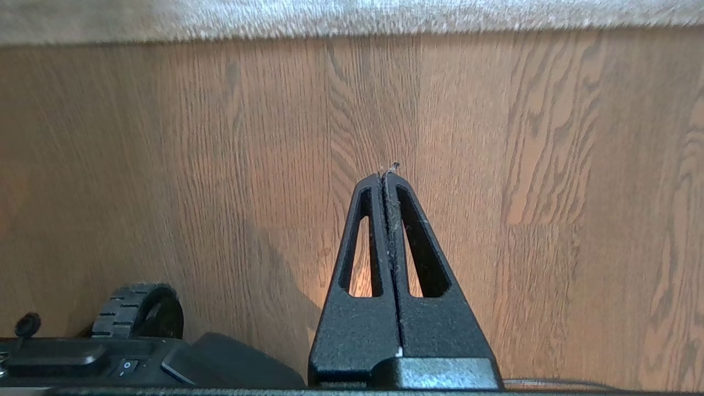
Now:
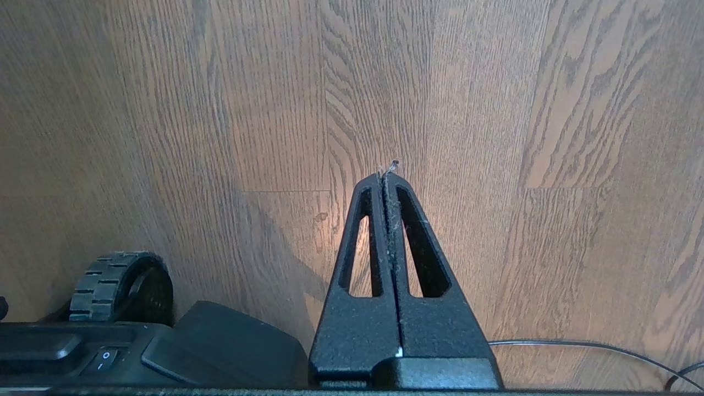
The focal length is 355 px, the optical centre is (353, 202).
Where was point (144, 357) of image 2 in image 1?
[163, 363]
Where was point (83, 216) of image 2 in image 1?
[109, 250]
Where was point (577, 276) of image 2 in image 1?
[565, 310]
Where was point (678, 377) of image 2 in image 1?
out of view
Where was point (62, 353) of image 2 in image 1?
[90, 359]
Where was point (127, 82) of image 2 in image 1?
[166, 132]
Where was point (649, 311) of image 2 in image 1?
[640, 347]
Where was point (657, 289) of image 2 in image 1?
[643, 324]
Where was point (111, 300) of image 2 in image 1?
[131, 322]
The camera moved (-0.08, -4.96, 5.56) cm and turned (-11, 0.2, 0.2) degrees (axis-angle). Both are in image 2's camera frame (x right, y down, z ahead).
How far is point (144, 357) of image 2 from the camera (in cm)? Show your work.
In image 1: (163, 363)
Lens distortion: small
With the camera's turn undone = (163, 363) rotated by (11, -0.2, -0.2) degrees = (174, 287)
Parallax in y = 287 - 357 = -70 px
Pixels from centre = 287 - 202 = 85 px
Depth = (focal length * move down - pixels from centre * move ahead) / parallax = (355 * (-4.96) - 85 * 5.56) / (-70) = (-1760.8 - 472.6) / (-70) = -2233.4 / (-70) = 31.9 cm
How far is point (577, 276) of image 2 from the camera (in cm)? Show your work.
In image 1: (565, 310)
Lens distortion: small
With the camera's turn undone = (565, 310) rotated by (11, -0.2, -0.2) degrees = (556, 238)
Parallax in y = 238 - 276 = -38 px
Pixels from centre = 238 - 202 = 36 px
Depth = (focal length * move down - pixels from centre * move ahead) / parallax = (355 * (-4.96) - 36 * 5.56) / (-38) = (-1760.8 - 200.16) / (-38) = -1960.96 / (-38) = 51.6 cm
